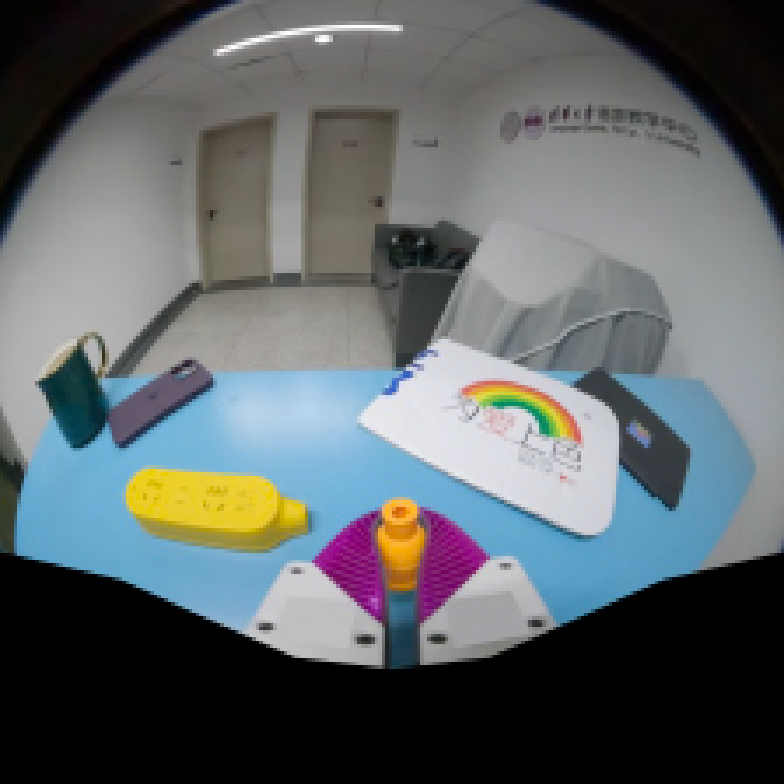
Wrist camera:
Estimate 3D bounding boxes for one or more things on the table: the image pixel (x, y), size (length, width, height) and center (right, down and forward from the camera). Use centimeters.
1. yellow power strip: [215, 509]; [17.6, 5.4, 3.3]; [-15.0, 9.7, 19.8] cm

